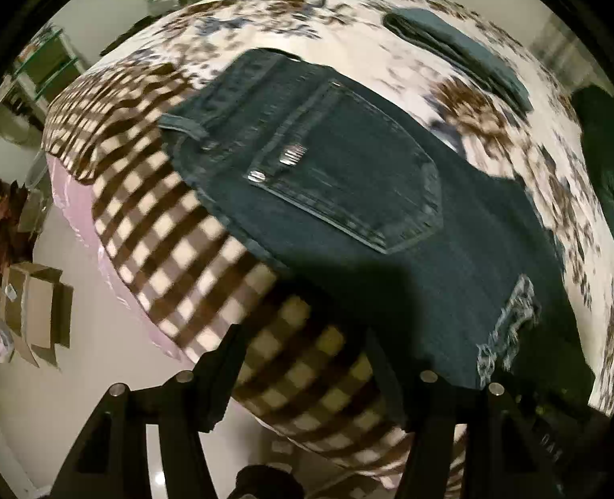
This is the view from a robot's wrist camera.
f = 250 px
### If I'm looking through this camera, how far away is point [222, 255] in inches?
about 6.9 in

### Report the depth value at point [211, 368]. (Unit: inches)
about 3.1 in

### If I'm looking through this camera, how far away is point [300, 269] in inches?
about 6.1 in

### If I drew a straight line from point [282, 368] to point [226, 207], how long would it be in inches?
about 4.7 in

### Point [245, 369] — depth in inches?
about 6.4 in

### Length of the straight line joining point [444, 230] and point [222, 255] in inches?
about 6.5 in

